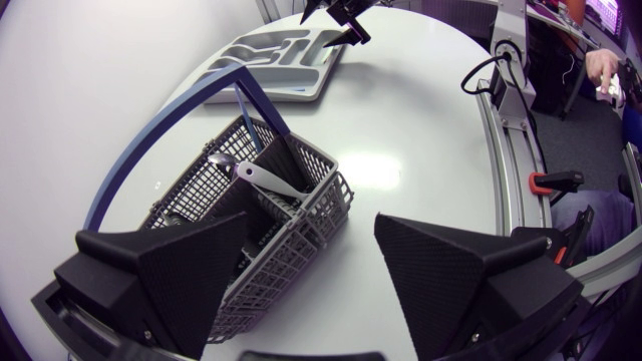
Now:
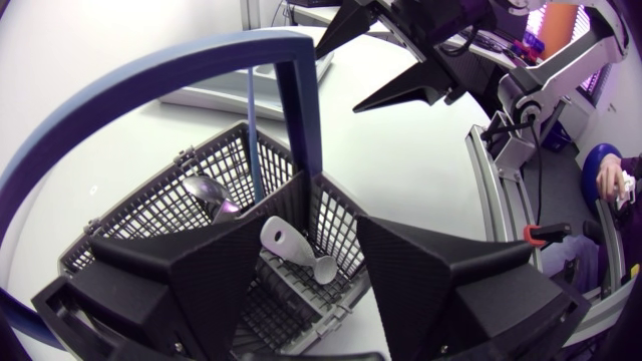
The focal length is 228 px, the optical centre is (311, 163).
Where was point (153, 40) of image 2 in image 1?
[184, 51]
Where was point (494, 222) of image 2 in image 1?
[499, 168]
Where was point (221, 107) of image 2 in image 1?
hidden
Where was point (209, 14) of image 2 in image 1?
[229, 15]
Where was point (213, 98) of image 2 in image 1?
hidden
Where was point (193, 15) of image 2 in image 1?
[214, 20]
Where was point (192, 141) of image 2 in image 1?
hidden
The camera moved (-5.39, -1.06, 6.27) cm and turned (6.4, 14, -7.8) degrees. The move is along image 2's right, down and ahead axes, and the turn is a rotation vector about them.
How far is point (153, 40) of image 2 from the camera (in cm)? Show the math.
Same point in image 1: (184, 51)
Lens distortion: too large to triangulate
Depth by eye ≈ 55.1 cm
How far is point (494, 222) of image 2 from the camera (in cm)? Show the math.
Same point in image 1: (499, 168)
Lens distortion: too large to triangulate
Depth by eye ≈ 22.4 cm
